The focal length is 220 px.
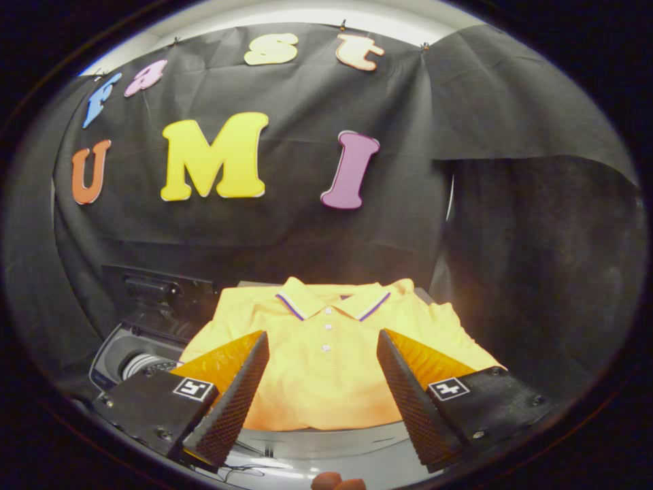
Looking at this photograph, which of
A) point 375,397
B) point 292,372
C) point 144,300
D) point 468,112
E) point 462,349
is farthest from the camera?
point 468,112

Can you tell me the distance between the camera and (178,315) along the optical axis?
38.2 centimetres

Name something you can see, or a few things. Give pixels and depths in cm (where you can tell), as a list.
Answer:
- washing machine (120, 358)
- yellow polo shirt (328, 354): 19.9 cm

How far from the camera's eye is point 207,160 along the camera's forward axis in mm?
547

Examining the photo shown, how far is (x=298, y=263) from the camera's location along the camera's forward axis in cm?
71.4

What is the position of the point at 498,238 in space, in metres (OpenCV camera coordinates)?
(0.478, -0.022, 0.471)

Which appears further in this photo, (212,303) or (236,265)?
(236,265)

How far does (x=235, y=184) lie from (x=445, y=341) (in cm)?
65.7

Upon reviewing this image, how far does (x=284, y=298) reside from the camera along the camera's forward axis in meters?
0.28

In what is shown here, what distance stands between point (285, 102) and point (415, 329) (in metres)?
0.72

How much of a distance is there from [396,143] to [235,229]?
1.969ft

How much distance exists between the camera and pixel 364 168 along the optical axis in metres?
0.63

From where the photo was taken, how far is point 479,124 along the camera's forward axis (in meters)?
0.40

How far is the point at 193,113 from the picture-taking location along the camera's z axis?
0.48 metres

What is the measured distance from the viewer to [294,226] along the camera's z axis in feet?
2.19

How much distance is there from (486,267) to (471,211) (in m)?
0.20

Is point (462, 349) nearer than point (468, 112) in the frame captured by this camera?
Yes

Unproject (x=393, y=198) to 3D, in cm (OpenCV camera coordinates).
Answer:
(21.3, -17.0, 66.2)
